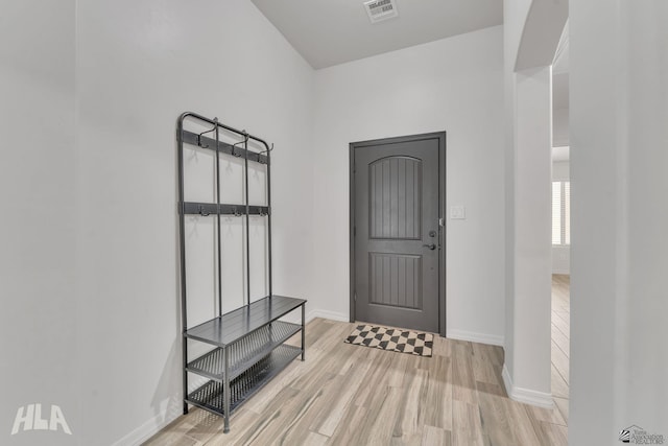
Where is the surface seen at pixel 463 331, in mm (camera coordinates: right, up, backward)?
(1282, -1071, -2756)

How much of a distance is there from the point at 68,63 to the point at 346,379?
240 centimetres

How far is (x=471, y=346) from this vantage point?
2.62 metres

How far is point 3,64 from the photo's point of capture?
3.44 ft

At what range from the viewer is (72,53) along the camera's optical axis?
1.23m

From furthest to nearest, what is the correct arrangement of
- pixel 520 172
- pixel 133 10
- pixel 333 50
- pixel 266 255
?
1. pixel 333 50
2. pixel 266 255
3. pixel 520 172
4. pixel 133 10

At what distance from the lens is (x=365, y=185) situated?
316cm

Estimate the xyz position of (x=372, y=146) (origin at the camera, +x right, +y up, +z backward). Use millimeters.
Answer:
(428, 855, -3135)

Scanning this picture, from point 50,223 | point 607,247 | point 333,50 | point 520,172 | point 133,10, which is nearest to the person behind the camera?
point 607,247

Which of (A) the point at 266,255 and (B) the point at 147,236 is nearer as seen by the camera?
(B) the point at 147,236

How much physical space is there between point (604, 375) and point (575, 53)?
0.81m

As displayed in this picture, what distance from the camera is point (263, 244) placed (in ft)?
8.20

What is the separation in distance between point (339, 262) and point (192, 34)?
96.6 inches

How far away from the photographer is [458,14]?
8.14ft

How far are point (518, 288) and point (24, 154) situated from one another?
2596 mm

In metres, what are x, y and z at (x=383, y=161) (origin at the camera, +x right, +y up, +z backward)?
(0.55, 0.68, -3.09)

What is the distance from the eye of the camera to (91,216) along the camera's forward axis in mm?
1298

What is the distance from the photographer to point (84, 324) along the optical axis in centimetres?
127

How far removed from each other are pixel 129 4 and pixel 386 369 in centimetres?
283

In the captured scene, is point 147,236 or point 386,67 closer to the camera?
point 147,236

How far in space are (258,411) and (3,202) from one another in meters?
1.62

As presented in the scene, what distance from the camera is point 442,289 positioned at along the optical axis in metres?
2.83

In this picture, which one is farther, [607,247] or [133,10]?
[133,10]
